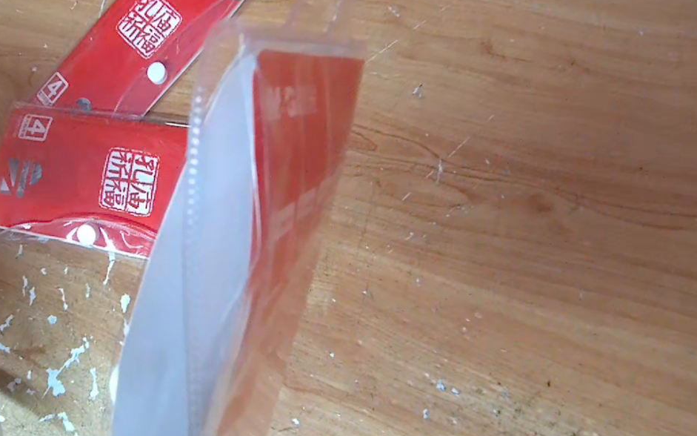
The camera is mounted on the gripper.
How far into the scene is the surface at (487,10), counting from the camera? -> Around 12.1 inches.
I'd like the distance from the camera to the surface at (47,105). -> Around 11.9 inches.
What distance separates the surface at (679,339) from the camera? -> Around 10.7 inches.
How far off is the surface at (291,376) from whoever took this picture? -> Around 10.6 inches.
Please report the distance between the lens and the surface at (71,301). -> Around 11.0 inches.
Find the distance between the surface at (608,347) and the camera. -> Around 10.7 inches.
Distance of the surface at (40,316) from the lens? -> Around 11.0 inches.
